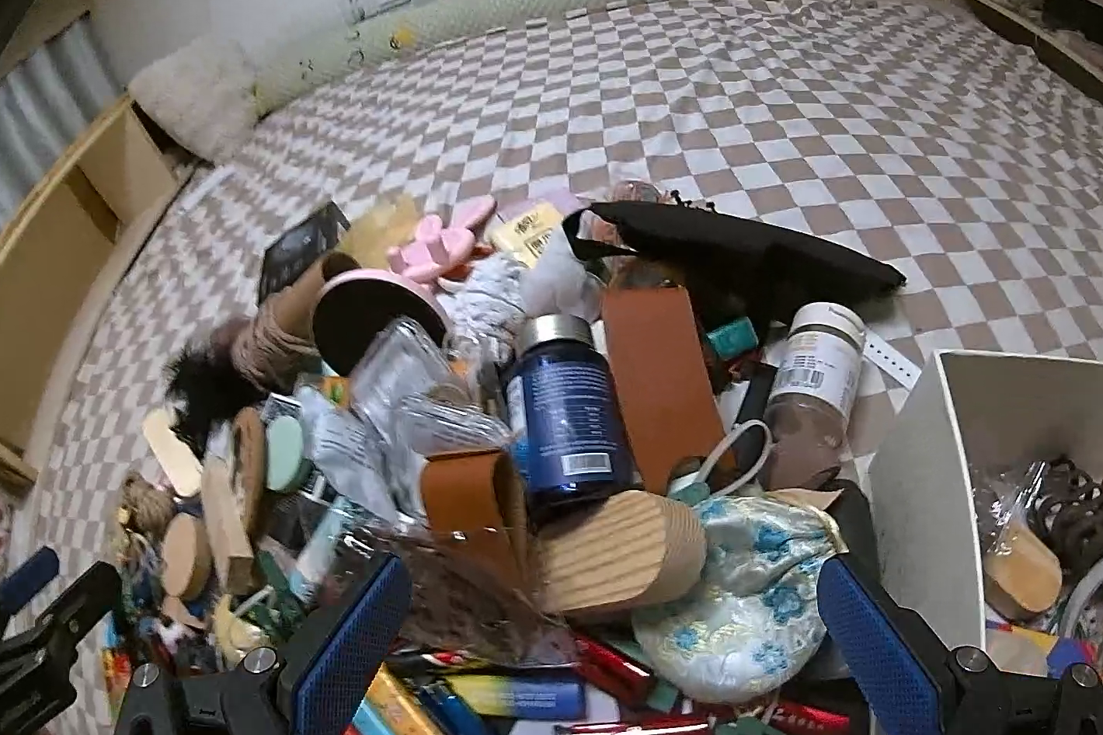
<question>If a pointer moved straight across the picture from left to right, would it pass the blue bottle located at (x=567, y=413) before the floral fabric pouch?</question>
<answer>Yes.</answer>
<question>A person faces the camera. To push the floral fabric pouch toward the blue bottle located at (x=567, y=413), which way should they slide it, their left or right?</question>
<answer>Right.</answer>
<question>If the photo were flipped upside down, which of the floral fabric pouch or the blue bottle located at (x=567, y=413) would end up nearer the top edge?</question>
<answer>The floral fabric pouch.</answer>
